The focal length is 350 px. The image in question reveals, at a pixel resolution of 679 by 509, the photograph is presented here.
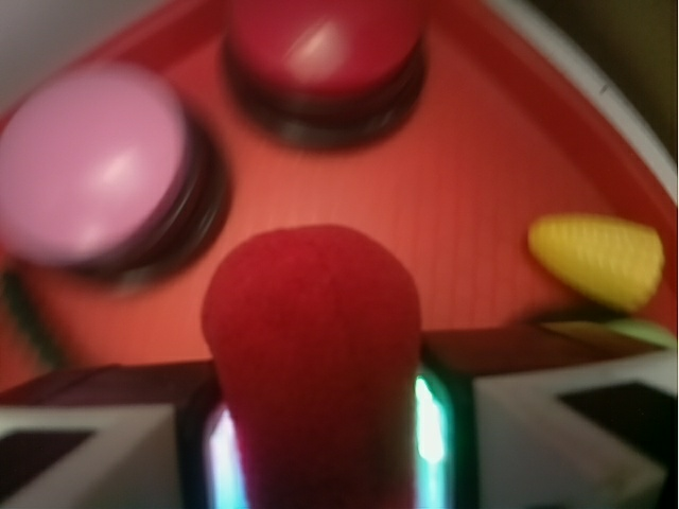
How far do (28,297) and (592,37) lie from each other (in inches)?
11.56

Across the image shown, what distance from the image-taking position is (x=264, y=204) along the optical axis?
0.14 m

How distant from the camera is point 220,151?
136 millimetres

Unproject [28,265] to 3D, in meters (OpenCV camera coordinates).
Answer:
(-0.123, 0.003, 0.137)

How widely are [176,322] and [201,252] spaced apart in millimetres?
29

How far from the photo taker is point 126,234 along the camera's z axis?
0.11 meters

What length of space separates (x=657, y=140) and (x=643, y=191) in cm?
6.0

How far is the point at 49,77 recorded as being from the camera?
0.14 meters

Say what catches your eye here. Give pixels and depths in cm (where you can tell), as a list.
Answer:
- red button [319,48]: 11.9 cm
- small fuzzy red toy fruit [313,350]

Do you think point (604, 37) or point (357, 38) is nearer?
point (357, 38)

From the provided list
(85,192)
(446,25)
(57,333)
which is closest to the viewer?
(85,192)

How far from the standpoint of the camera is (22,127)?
11.2cm

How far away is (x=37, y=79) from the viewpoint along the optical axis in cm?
13.7

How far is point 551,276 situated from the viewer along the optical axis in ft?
0.46

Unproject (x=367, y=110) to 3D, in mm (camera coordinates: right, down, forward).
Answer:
(17, -57, 133)

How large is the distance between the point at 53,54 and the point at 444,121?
0.17 meters

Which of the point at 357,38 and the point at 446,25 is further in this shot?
the point at 446,25

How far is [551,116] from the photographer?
0.15m
